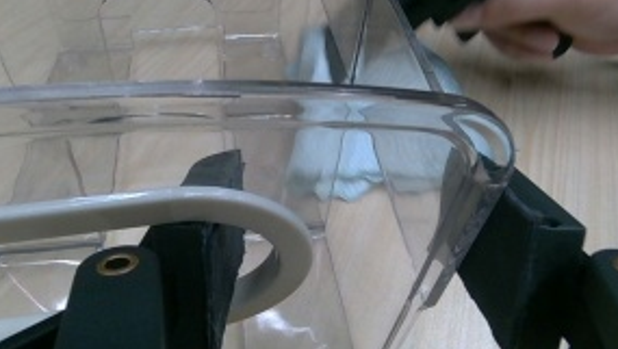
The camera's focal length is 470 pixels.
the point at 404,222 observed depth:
0.080 m.
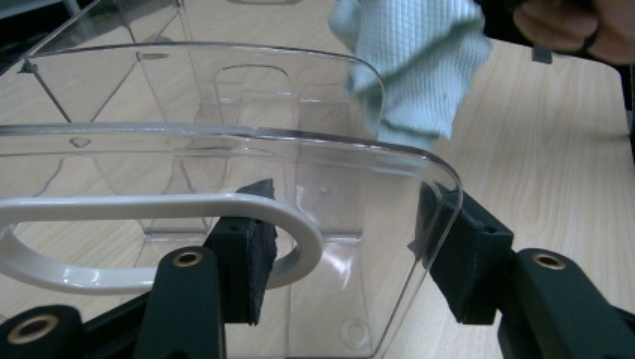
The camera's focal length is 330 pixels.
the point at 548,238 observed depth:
0.220 m.
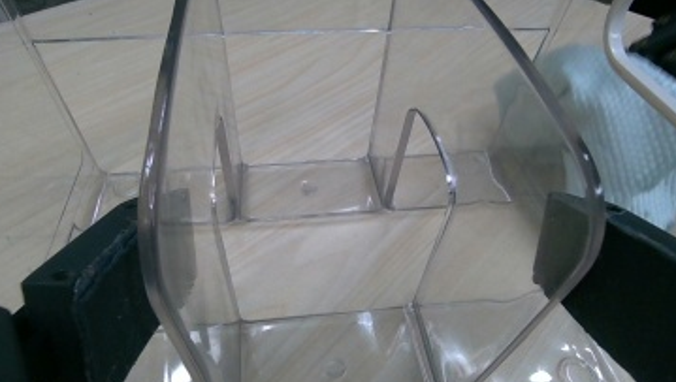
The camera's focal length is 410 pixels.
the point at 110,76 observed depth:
0.297 m.
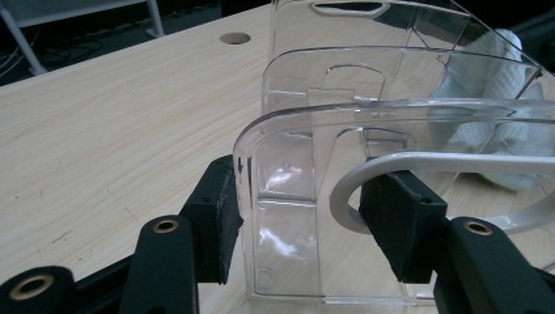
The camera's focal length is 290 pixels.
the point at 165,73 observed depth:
0.370 m.
